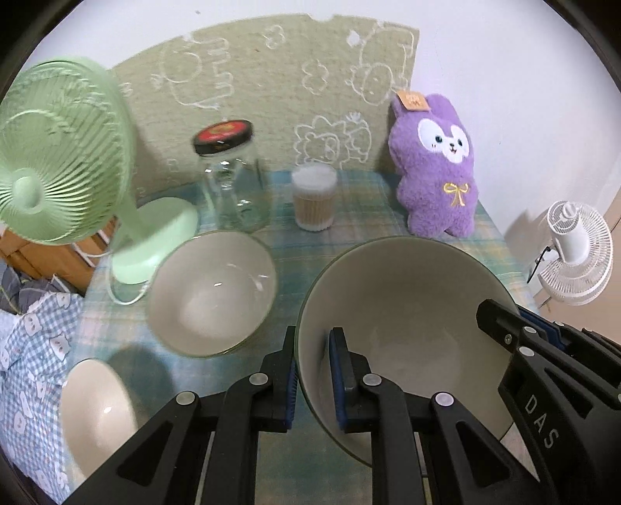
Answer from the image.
- dist the big bowl @ [408, 310] to the surface at [202, 227]: 30 cm
- farther one between the surface at [497, 195] and the big bowl @ [408, 310]: The surface at [497, 195]
- line length the surface at [497, 195] to the surface at [204, 316]: 63 cm
- the surface at [299, 187] depth value: 27 cm
- distance from camera to the surface at [210, 239]: 22 cm
- closer to camera (the surface at [204, 316] vs the surface at [298, 77]): The surface at [204, 316]
- viewer distance to the surface at [438, 112]: 25 cm
- depth of the surface at [202, 227]: 33 cm
